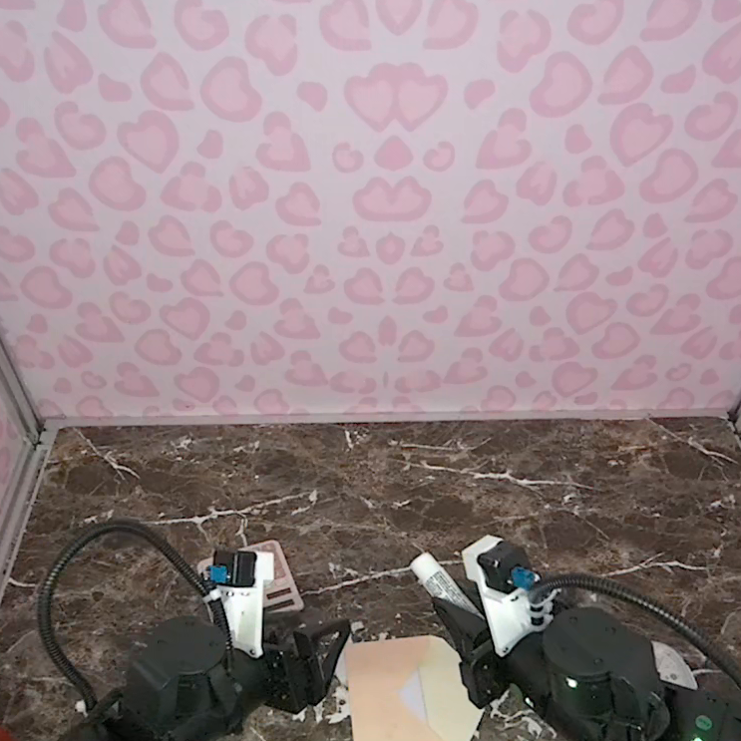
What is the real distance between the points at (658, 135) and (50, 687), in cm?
102.5
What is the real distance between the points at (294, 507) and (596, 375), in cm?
53.7
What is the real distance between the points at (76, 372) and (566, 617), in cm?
93.2
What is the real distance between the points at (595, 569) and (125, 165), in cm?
82.6
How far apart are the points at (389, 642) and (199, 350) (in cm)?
54.0
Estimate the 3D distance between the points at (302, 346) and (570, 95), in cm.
49.9
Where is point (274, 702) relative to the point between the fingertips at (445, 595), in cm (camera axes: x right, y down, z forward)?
-15.7, 8.7, -5.0
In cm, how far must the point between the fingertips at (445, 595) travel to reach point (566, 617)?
18.7
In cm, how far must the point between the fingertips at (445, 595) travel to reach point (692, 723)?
24.6
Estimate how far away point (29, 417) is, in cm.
123.7
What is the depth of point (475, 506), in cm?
111.7
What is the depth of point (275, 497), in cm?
113.6
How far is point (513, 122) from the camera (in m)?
0.914
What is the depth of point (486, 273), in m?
1.070
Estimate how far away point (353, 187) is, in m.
0.973
